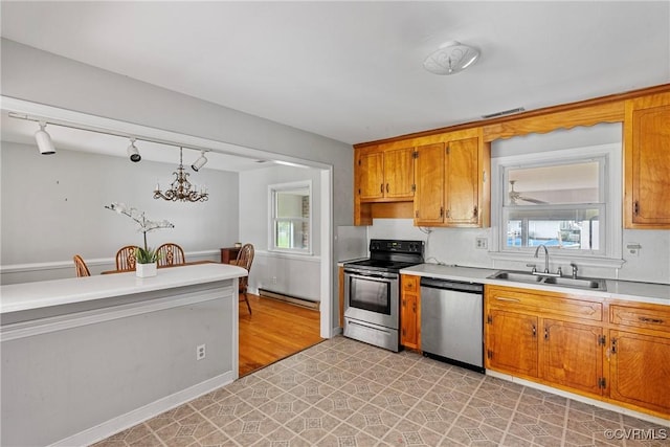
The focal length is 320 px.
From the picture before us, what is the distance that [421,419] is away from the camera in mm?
2377

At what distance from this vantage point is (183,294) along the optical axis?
8.68 feet

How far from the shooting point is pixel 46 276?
463 centimetres

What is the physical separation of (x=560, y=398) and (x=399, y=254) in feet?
7.03

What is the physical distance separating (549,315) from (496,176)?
1547mm

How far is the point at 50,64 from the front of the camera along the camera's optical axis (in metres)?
1.96

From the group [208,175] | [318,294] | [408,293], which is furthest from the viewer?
[208,175]

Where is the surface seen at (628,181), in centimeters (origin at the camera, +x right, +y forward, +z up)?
(240, 259, 34)

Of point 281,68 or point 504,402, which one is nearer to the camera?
point 281,68

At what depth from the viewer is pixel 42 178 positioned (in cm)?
459

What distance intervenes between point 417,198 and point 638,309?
214cm

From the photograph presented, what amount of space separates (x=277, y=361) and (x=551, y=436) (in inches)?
94.5

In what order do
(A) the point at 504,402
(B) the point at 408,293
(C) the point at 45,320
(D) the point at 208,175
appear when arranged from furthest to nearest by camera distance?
(D) the point at 208,175 > (B) the point at 408,293 > (A) the point at 504,402 > (C) the point at 45,320

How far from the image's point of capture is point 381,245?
437cm

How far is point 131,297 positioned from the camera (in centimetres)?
235

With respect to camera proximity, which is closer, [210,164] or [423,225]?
[423,225]

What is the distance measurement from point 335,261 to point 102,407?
8.66ft

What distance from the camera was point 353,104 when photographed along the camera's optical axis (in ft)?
9.30

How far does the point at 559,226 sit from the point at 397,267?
170cm

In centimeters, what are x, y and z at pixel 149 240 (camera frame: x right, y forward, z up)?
(-328, 560, -30)

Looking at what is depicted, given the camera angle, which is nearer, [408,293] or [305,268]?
[408,293]

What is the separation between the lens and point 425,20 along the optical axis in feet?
5.40

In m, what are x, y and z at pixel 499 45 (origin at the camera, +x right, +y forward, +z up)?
(0.97, 1.87, 1.05)
